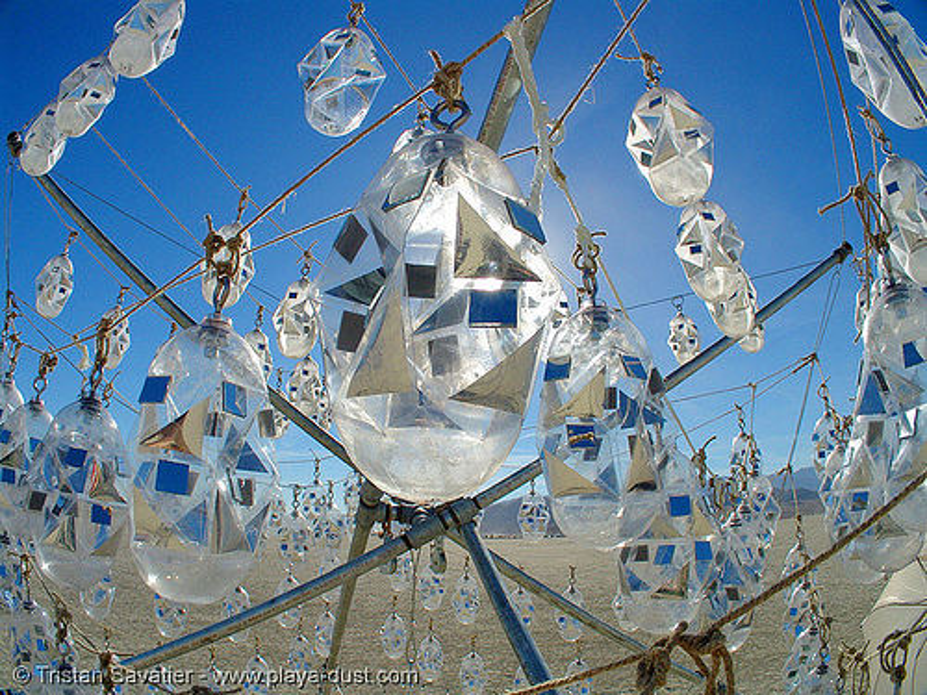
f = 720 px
How far off is the large clear egg-shaped ornament at (436, 317) from whoever took this picture?
49.5 cm
Could you figure out which of the knot in rope at (447, 80) and the point at (636, 586) is farther away?
the point at (636, 586)
From this vantage point, how far off is the point at (896, 427)?
78.1 cm
